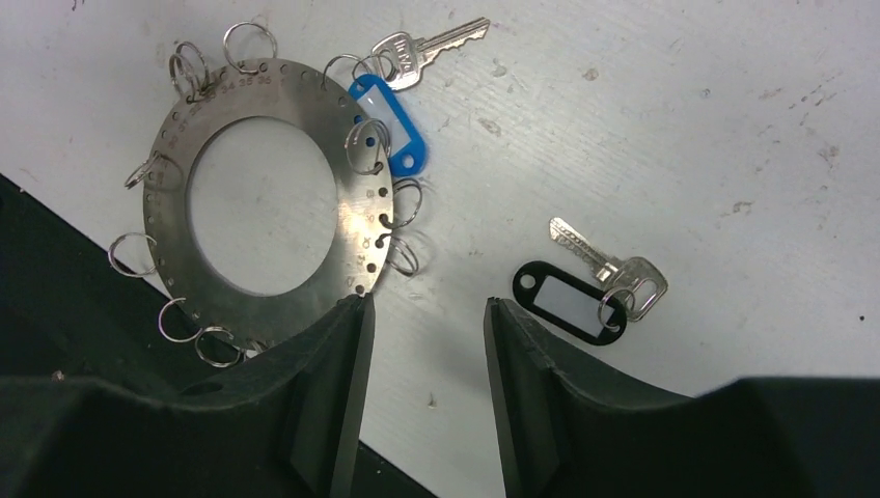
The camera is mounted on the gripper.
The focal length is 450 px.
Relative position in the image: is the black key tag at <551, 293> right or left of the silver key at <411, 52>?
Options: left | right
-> right
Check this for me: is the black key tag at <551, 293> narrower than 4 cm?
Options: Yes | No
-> Yes
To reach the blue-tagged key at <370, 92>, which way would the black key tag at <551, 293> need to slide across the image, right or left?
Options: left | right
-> left
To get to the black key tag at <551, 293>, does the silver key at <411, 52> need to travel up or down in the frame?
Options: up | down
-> down
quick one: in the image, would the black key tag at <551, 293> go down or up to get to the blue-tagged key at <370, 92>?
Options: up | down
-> up
